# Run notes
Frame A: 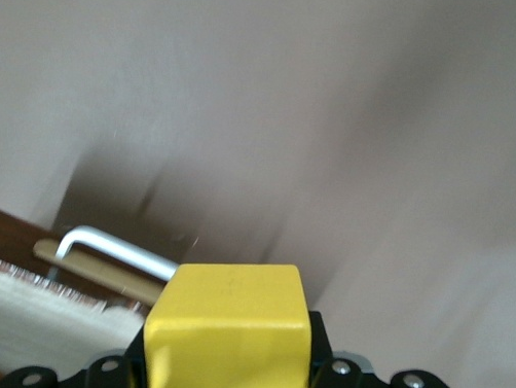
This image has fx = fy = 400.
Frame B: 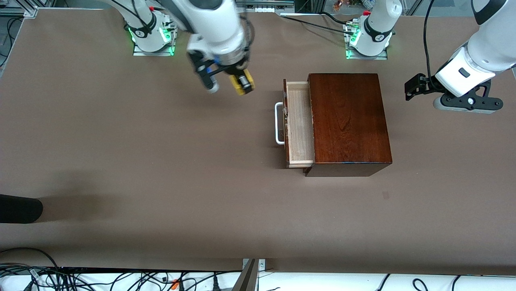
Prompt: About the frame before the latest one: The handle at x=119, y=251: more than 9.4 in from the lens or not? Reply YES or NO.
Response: YES

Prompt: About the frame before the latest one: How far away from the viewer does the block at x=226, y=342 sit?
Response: around 5.1 in

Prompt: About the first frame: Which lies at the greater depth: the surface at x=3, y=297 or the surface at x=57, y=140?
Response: the surface at x=57, y=140

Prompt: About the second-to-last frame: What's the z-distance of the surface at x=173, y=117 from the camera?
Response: around 18.7 in

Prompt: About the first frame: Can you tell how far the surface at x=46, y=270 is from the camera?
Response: around 13.2 in

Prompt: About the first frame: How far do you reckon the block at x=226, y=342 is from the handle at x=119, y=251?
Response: around 9.9 in

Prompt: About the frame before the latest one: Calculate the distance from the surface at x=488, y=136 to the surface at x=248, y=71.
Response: around 12.0 in

